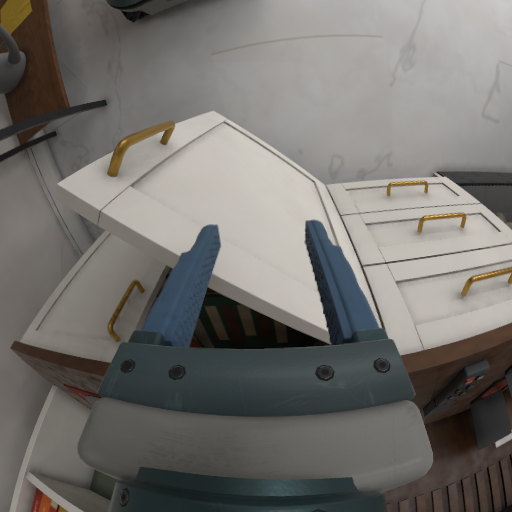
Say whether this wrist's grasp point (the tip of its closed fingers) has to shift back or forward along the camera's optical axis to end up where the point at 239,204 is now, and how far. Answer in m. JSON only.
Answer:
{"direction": "forward", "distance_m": 0.180}

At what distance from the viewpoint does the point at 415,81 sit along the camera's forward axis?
60.8 cm

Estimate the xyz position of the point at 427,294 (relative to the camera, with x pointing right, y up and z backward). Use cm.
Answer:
(30.9, -6.9, -36.9)

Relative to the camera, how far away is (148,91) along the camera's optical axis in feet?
2.340

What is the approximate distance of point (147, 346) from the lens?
0.210 ft

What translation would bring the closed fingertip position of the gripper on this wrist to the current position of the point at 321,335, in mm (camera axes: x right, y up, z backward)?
(69, -104, -92)

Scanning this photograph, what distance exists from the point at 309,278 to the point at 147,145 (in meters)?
0.289

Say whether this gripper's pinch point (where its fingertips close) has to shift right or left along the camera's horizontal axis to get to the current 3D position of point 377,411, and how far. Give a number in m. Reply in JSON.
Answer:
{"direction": "right", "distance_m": 0.022}

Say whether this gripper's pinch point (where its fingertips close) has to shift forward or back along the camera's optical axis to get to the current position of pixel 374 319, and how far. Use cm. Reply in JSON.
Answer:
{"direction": "back", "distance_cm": 8.8}

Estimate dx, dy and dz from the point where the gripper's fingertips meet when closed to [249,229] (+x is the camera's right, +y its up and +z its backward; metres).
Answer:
(-0.012, 0.018, -0.148)

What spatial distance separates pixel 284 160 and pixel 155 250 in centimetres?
61.0

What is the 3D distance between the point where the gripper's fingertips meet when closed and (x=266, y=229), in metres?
0.177

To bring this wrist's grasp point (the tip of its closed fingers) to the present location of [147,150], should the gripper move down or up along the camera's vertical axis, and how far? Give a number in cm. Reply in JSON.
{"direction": "up", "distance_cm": 12.6}

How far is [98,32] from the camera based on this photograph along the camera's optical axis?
534 mm

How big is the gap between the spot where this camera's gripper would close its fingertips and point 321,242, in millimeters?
49

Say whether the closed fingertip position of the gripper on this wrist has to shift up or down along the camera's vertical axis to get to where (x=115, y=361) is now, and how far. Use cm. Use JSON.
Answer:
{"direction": "down", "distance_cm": 4.6}

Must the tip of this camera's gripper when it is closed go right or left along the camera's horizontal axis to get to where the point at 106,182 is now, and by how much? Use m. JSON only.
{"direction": "left", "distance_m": 0.151}

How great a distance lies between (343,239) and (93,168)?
0.466 meters

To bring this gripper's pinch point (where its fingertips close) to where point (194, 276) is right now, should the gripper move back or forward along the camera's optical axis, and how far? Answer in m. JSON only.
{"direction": "back", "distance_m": 0.055}

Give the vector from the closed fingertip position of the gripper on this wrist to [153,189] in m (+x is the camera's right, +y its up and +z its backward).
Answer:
(-0.119, 0.059, -0.087)
